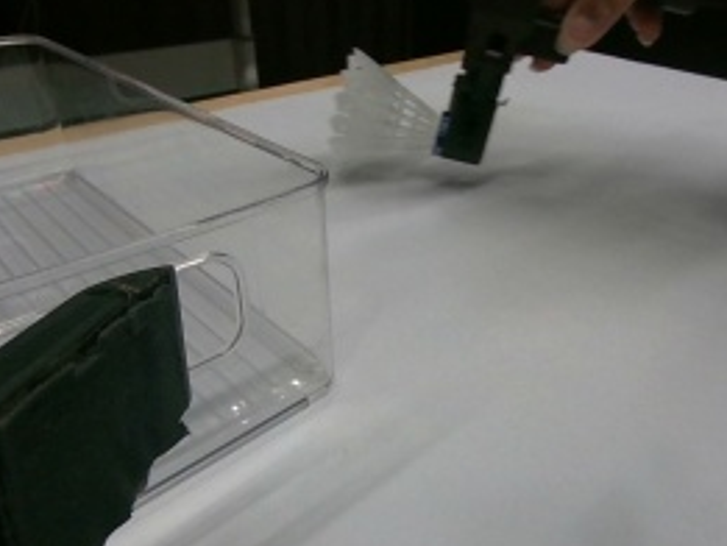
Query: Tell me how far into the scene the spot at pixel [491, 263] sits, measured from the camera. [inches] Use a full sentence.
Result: The z-distance from the camera to the spot at pixel [491, 263] is 11.2 inches.
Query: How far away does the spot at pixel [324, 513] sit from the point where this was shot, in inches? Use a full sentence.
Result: The spot at pixel [324, 513] appears at a camera distance of 6.7 inches.
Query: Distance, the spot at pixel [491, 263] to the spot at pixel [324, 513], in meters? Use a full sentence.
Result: The estimated distance from the spot at pixel [324, 513] to the spot at pixel [491, 263] is 0.152 meters.
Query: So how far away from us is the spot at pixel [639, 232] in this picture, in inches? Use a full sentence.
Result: The spot at pixel [639, 232] has a depth from the camera of 12.1 inches.
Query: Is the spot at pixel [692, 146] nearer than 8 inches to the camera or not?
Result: no
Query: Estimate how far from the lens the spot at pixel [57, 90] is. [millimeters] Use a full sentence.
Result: The estimated depth of the spot at pixel [57, 90] from the camera is 339 millimeters.
